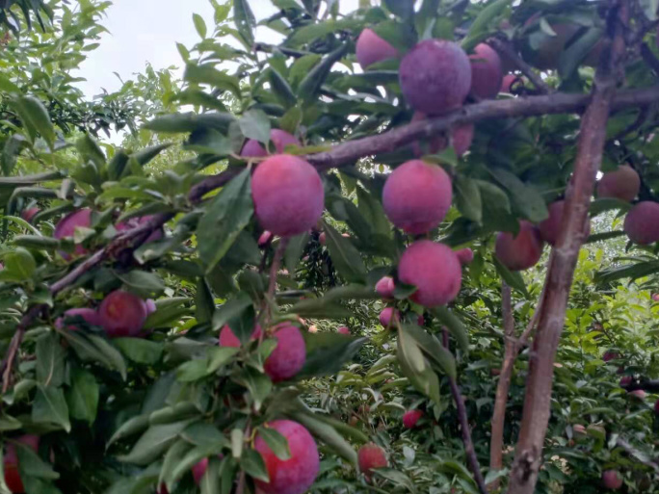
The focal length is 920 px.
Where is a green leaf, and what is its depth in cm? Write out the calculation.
Pixel: (224, 220)
Edge pixels: (205, 268), (249, 170)
Size in the image = √((249 − 205)² + (268 − 170)²) = 107 px
Actual size ≈ 6.6 cm
Distance from the camera = focal length × actual size / size in the image = 920 × 6.6 / 107 = 56.7 cm
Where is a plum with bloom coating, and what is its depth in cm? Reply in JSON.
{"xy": [292, 467], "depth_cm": 55.7}
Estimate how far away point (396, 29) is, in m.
0.618
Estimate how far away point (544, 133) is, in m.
0.709
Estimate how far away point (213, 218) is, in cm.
57.2
